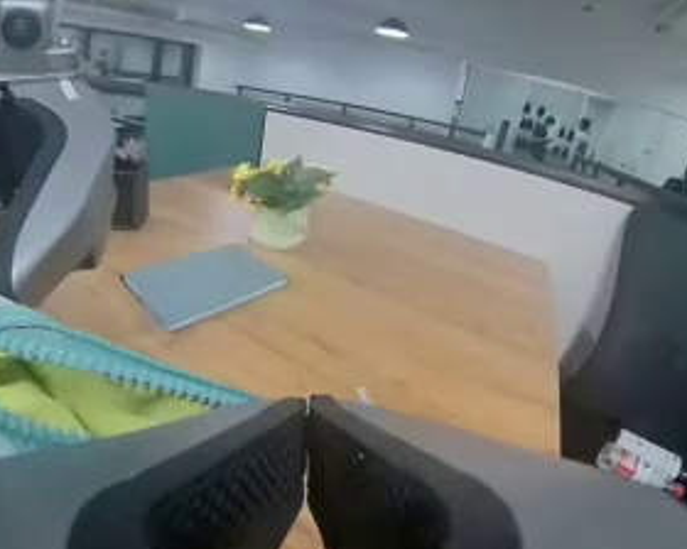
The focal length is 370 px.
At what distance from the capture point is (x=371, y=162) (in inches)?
41.00

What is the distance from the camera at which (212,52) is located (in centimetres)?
498.8

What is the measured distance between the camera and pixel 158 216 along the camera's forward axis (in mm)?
717

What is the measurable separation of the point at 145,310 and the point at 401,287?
1.368 ft

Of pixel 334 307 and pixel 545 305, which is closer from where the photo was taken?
pixel 334 307

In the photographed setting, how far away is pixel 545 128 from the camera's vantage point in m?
4.928

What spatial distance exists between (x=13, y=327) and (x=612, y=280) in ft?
3.561

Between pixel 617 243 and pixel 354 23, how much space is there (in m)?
5.305

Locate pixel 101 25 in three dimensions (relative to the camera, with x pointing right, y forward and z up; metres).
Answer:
(-3.507, 3.956, 3.546)

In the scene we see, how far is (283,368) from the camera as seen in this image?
0.431 meters

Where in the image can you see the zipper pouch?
[67, 383]

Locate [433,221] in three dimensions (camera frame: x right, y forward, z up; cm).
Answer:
(25.2, 102.3, 14.4)

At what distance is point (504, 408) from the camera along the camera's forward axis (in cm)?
43.8

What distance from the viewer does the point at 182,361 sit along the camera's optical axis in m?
0.399

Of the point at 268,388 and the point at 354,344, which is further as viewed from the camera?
the point at 354,344

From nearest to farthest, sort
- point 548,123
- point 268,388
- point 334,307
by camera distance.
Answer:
point 268,388
point 334,307
point 548,123

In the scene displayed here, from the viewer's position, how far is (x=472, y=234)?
98.2cm

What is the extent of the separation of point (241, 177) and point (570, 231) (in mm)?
792
